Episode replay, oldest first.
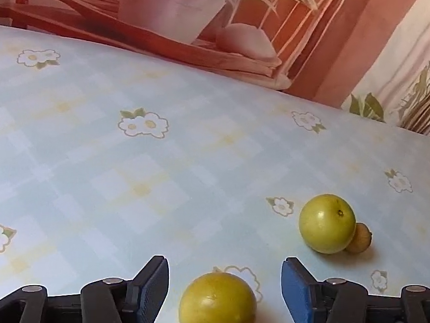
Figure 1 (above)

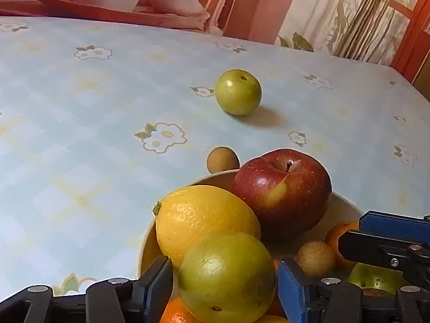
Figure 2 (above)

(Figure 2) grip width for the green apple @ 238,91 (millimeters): 49
